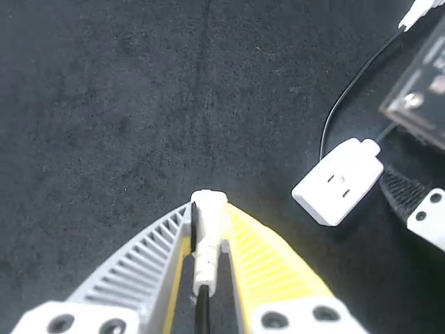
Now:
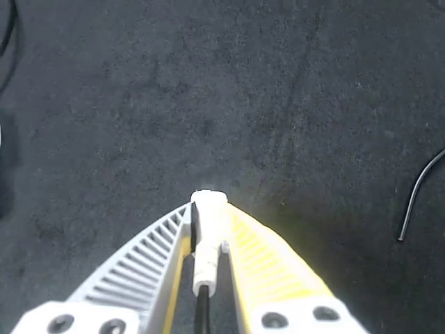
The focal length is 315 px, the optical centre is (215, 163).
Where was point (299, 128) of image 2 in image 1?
[210, 104]
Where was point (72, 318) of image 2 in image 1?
on the gripper
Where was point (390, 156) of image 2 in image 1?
[298, 112]
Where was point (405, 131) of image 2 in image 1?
[308, 84]
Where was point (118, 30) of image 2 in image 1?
[18, 50]
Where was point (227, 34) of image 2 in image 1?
[125, 28]
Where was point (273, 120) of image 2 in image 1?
[185, 103]
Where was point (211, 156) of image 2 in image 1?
[133, 154]
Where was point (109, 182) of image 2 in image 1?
[40, 204]
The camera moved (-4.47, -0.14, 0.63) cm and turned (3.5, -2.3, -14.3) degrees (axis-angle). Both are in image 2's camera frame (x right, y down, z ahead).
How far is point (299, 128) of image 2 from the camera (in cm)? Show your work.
Same point in image 1: (210, 104)
Lens distortion: small
Corrected for the turn = (210, 104) rotated by (-3.5, 2.3, 14.3) degrees = (235, 126)
Shift in x = 235 − 299 = -64 px
Pixels from centre = 235 − 215 = 20 px
Depth = (focal length × move right − pixels from centre × move ahead) ÷ shift = (315 × (-4.47) − 20 × 0.63) ÷ (-64) = (-1408.05 − 12.6) ÷ (-64) = -1420.65 ÷ (-64) = 22.2 cm
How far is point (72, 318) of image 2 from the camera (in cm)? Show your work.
Same point in image 1: it moves with the camera, so can't triangulate
Depth by eye ≈ 7.1 cm
